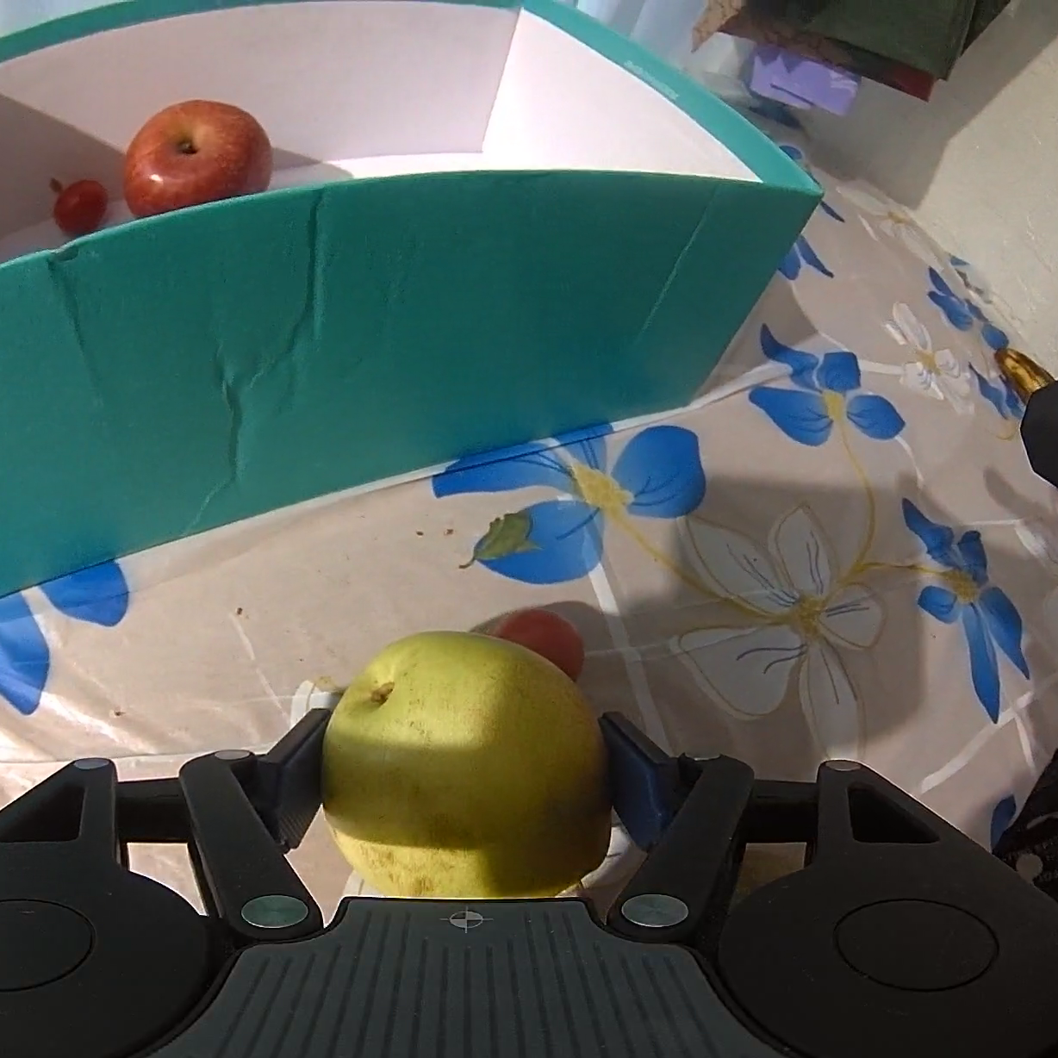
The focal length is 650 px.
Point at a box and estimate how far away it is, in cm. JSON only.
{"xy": [290, 345], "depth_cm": 13.2}
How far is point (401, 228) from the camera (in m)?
0.115
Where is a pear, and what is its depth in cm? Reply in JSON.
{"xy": [463, 763], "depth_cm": 11.0}
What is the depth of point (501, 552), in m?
0.199
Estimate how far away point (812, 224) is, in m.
0.371
